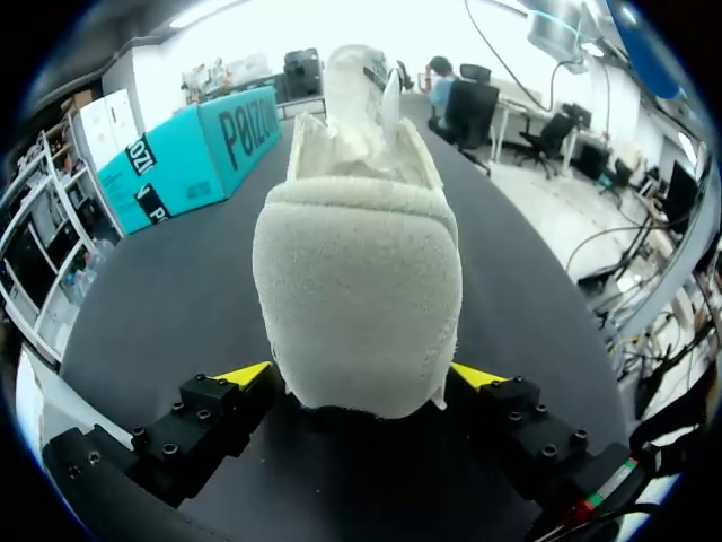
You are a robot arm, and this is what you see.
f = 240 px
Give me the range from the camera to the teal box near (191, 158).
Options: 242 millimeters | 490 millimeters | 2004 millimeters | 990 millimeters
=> 242 millimeters
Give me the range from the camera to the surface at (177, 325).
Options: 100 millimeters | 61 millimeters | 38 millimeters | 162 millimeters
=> 162 millimeters
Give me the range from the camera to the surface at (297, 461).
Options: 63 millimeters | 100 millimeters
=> 100 millimeters
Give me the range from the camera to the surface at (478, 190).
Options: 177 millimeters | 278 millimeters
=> 278 millimeters
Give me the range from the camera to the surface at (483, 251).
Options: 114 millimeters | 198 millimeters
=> 198 millimeters
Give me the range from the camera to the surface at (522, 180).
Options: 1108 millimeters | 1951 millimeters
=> 1951 millimeters
